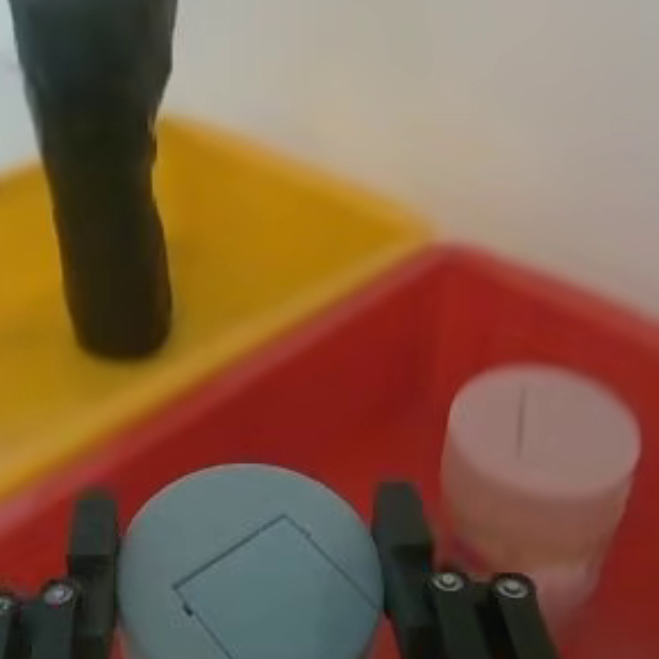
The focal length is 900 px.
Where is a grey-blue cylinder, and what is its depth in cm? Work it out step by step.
Position in the image: (239, 603)
Edge pixels: (119, 595), (381, 574)
Apparent size = sqrt((381 - 119)^2 + (595 - 574)^2) = 263 px
True size: about 4.5 cm
Depth = focal length * true size / apparent size = 900 * 4.5 / 263 = 15.4 cm
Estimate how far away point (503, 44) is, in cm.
37.6
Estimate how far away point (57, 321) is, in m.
0.436
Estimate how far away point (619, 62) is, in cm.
34.2
